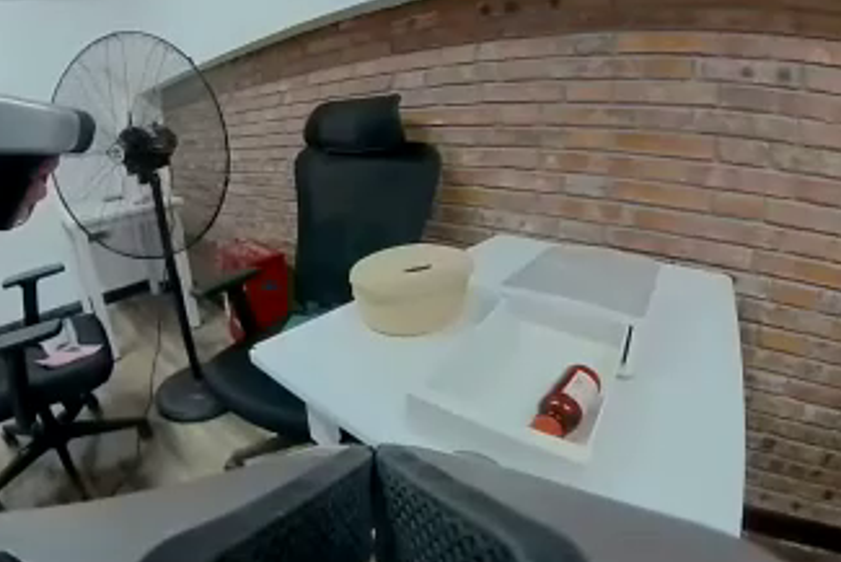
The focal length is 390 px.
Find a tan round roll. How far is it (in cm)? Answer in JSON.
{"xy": [410, 283], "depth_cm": 56.0}
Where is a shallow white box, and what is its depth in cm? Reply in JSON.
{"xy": [487, 376], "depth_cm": 45.7}
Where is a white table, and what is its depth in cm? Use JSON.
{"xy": [692, 413], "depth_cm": 36.6}
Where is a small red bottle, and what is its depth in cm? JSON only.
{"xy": [567, 400], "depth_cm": 35.0}
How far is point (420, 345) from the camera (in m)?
0.56
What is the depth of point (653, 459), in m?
0.32
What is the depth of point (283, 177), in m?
1.75
